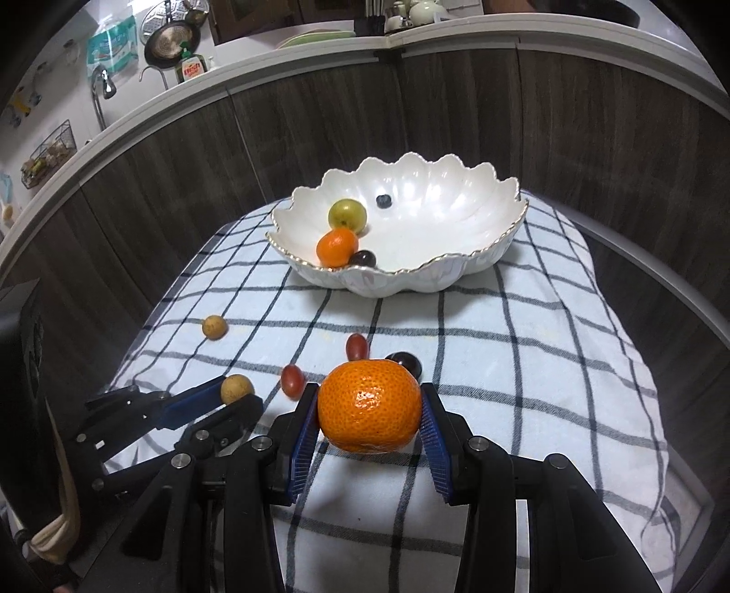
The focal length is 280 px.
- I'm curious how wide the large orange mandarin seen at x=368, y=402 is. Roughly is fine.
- Approx. 0.04 metres
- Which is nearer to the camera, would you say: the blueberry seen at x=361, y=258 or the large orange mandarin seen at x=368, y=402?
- The large orange mandarin
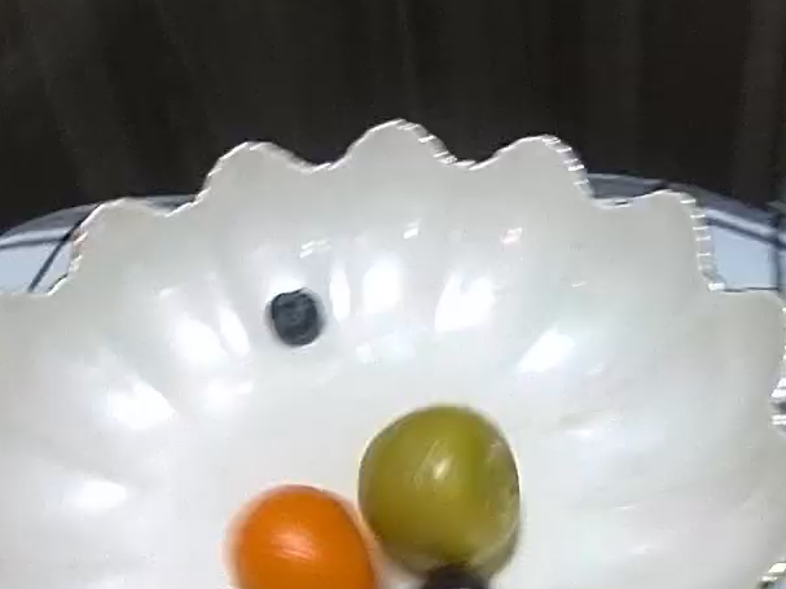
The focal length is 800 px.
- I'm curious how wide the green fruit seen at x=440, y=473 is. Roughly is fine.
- Approx. 0.05 metres
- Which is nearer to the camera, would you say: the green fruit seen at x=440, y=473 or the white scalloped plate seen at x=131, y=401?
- The green fruit
